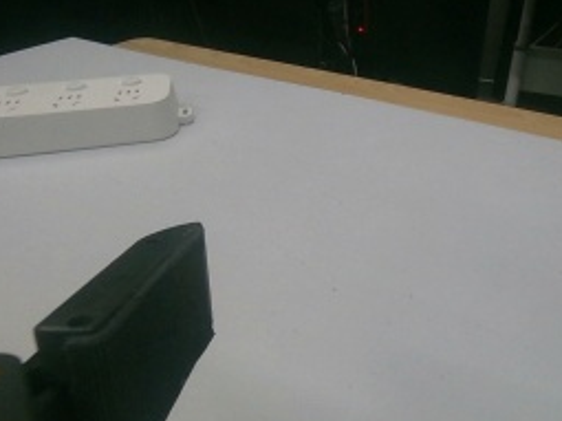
How much deeper does the spot at 373,40 sit in the image than the spot at 206,162 (inches)?
63.2
Which is at a greater distance from the camera, the spot at 98,382 or the spot at 503,120?
spot at 503,120
Figure out whether the spot at 42,31 or the spot at 510,333 is nearer the camera.
spot at 510,333
The spot at 514,353 — depth (inches)?
7.6
What distance separates the spot at 514,353 from the spot at 206,162 (inches)?
9.6
